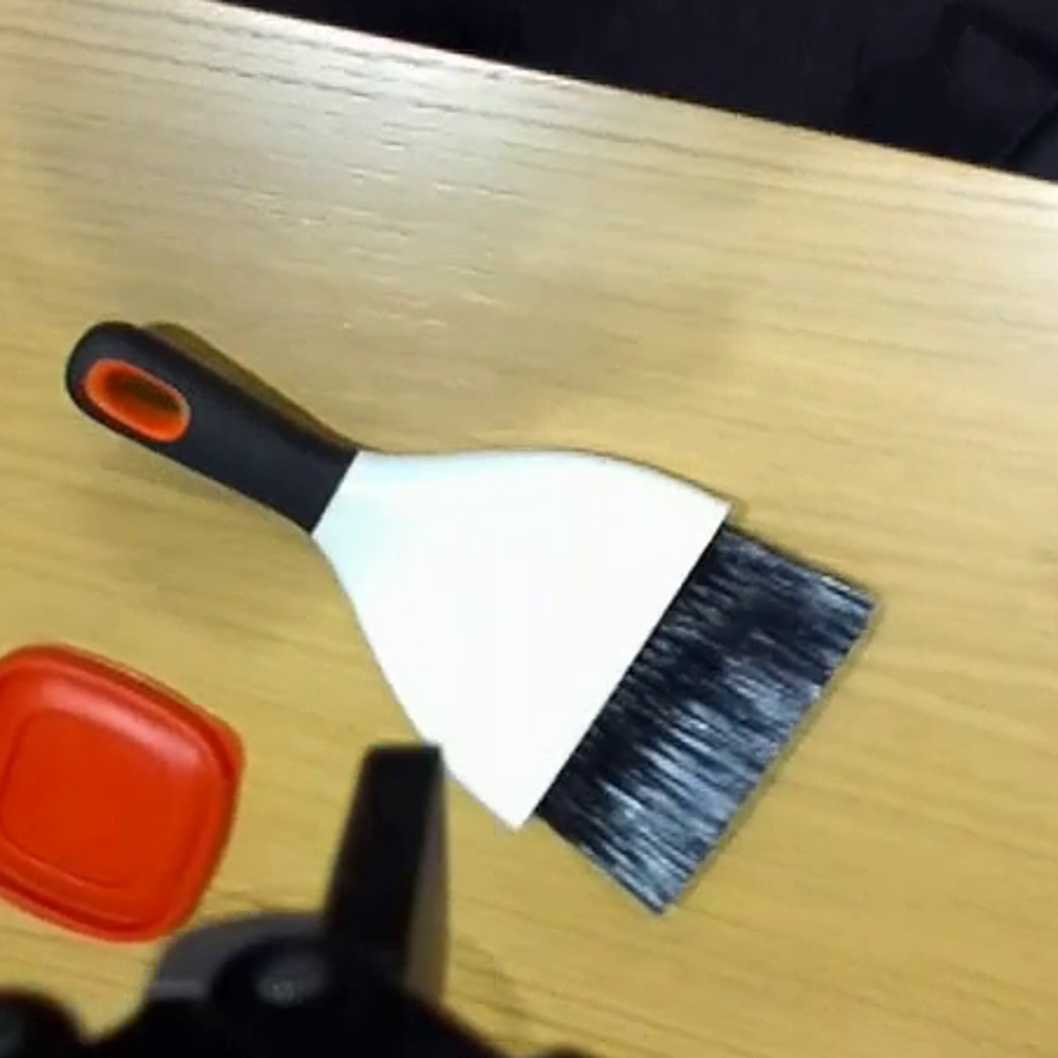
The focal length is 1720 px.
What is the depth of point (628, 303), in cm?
59.9
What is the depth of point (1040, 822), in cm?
64.2
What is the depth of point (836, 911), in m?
0.66
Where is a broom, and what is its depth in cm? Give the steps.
Location: (523, 576)
Edge pixels: (91, 329), (777, 764)
Size in pixels = sqrt((777 - 91)**2 + (764 - 329)**2) = 812 px
Actual size ~ 29.6 cm
Distance from the camera = focal length * actual size / size in pixels = 1720 * 29.6 / 812 = 62.7 cm
